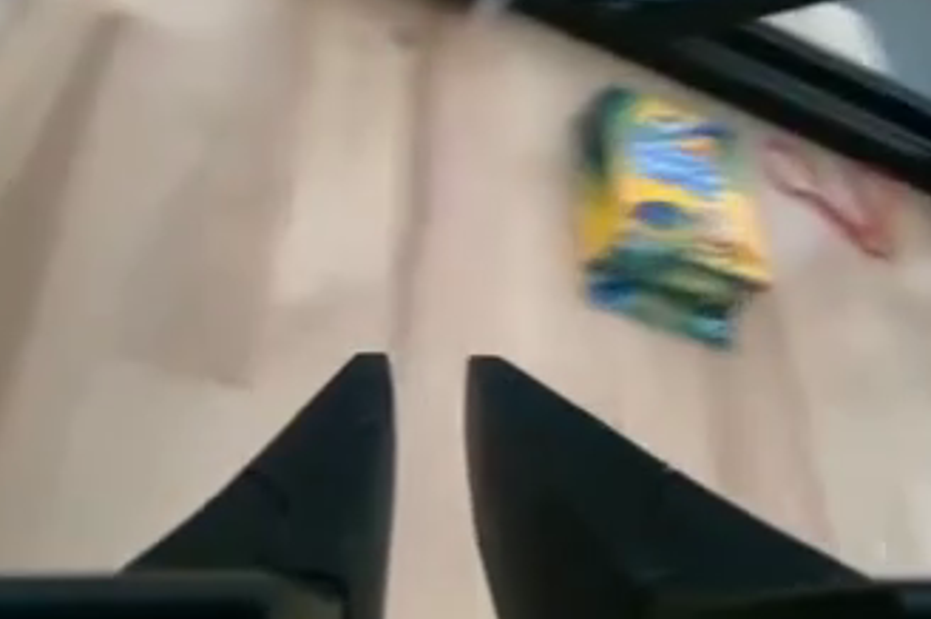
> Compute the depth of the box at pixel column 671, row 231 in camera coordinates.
37.9 cm
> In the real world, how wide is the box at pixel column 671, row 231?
8.0 cm
